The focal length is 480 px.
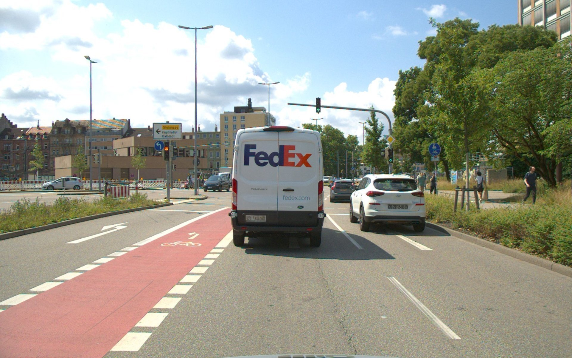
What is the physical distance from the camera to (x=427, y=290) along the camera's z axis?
21.9 ft

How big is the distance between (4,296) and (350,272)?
494 centimetres

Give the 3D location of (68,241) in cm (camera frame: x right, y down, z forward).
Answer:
(-507, 143, 1101)

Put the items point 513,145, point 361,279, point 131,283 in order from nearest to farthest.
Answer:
1. point 131,283
2. point 361,279
3. point 513,145

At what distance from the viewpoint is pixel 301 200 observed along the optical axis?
32.1 ft

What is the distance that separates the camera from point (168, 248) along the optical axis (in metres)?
10.3

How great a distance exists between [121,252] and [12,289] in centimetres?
316

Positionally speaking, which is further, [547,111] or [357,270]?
[547,111]

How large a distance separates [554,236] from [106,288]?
7.69 meters

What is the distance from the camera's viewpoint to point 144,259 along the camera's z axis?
8955 mm

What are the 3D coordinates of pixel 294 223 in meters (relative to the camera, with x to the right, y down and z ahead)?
(0.07, 0.91, 9.78)

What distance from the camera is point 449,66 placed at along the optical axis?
15588mm

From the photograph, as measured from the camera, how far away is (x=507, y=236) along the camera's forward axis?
36.5ft

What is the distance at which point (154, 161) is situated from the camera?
76.4 meters

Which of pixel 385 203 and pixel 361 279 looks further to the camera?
pixel 385 203

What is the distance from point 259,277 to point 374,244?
457 cm

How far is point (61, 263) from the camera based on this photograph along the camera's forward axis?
830 cm

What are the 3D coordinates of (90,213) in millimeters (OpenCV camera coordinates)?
(-6997, 1253, 16782)

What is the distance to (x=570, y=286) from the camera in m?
7.06

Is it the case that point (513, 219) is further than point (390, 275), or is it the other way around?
point (513, 219)

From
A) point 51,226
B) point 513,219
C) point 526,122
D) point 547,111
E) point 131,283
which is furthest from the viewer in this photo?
point 526,122

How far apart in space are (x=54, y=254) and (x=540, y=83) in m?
23.3

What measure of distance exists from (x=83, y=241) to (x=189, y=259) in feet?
11.9
